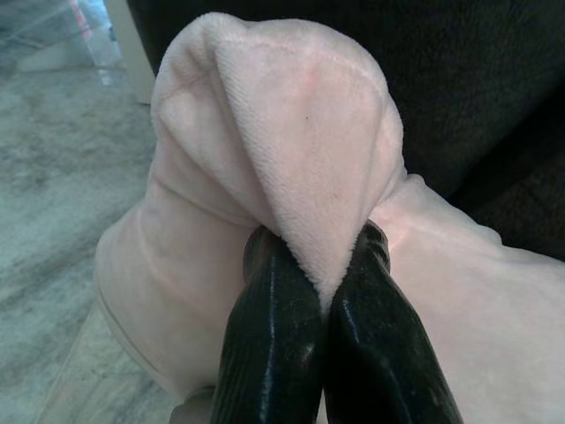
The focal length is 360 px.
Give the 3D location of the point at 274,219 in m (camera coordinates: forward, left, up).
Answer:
(0.068, 0.002, -0.002)

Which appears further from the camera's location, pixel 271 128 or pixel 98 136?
pixel 98 136

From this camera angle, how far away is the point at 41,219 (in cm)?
47.2

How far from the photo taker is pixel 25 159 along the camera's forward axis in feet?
1.667

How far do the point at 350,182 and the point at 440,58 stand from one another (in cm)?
10.5

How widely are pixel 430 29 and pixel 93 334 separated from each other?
17.49 inches

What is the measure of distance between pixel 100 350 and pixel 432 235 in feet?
1.341

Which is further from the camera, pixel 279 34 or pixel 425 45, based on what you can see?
pixel 425 45

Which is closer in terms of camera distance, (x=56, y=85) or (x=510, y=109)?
(x=510, y=109)

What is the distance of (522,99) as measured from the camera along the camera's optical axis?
15.1 centimetres

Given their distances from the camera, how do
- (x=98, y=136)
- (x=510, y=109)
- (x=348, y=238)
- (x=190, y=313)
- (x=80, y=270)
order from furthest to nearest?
(x=98, y=136) → (x=80, y=270) → (x=510, y=109) → (x=190, y=313) → (x=348, y=238)

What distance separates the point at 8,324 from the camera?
407 millimetres

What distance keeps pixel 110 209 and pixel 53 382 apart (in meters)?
0.214

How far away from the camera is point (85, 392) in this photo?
38.1 centimetres

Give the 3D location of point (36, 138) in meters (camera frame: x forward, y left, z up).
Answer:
(0.525, 0.366, 0.107)

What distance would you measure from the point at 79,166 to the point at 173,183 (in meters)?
0.480

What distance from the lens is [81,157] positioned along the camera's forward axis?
0.517m

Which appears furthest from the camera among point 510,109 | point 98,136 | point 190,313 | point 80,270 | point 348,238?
point 98,136

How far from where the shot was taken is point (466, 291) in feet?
0.400

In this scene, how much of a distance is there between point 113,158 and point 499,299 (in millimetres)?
524

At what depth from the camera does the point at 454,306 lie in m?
0.116

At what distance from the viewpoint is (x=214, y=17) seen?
0.077 meters

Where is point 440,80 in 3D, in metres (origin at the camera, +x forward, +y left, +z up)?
(0.151, -0.067, 0.055)
